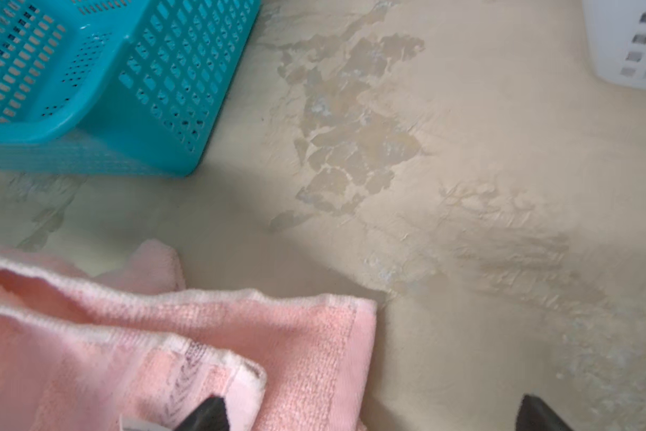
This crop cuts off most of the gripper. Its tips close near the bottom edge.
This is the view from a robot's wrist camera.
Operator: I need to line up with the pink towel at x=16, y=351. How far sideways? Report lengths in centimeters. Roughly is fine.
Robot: left 13 cm
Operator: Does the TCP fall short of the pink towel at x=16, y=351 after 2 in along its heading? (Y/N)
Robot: N
